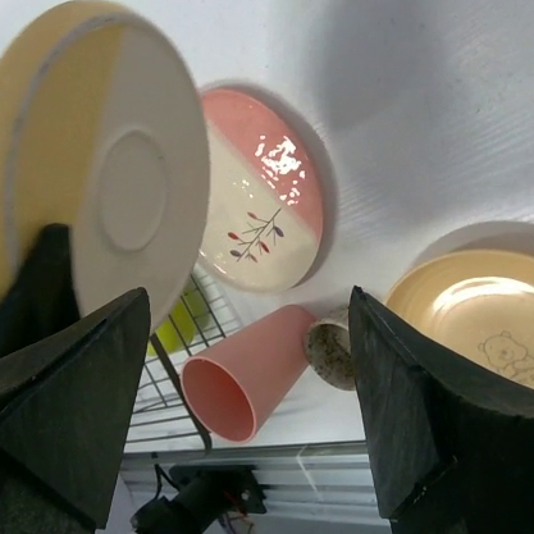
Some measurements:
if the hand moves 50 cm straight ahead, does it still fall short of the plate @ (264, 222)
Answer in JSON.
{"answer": false}

